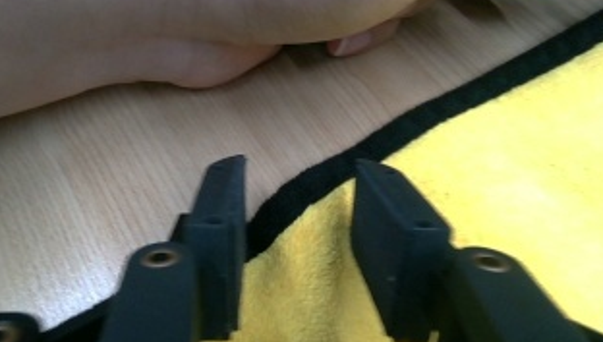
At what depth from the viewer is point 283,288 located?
0.110m

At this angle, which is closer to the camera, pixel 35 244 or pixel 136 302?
pixel 136 302

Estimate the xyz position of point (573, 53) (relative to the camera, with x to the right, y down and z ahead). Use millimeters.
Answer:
(97, -42, 159)

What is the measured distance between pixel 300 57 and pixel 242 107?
0.031 metres

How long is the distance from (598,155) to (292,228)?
10.4 cm

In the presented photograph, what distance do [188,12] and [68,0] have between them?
0.099 ft

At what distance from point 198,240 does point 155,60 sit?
0.080 m

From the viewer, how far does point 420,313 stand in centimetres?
7.5

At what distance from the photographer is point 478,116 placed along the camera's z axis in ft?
0.473

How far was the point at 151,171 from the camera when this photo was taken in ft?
0.426

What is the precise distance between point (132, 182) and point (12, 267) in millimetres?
41

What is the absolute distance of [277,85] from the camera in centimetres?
15.0

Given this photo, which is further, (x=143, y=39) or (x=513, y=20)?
(x=513, y=20)

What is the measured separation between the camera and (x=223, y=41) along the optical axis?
0.129 m

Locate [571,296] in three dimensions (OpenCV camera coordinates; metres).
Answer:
(0.068, 0.032, 0.111)

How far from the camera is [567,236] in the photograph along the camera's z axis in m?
0.126

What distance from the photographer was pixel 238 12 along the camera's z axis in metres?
0.114

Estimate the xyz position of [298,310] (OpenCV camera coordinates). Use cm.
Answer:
(-0.1, 3.6, 10.8)

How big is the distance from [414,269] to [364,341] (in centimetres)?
4.1

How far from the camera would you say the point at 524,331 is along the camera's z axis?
54 millimetres

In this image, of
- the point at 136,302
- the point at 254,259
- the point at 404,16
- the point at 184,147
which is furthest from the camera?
the point at 404,16

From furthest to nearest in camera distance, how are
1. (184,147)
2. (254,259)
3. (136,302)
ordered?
(184,147), (254,259), (136,302)

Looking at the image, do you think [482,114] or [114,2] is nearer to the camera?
[114,2]
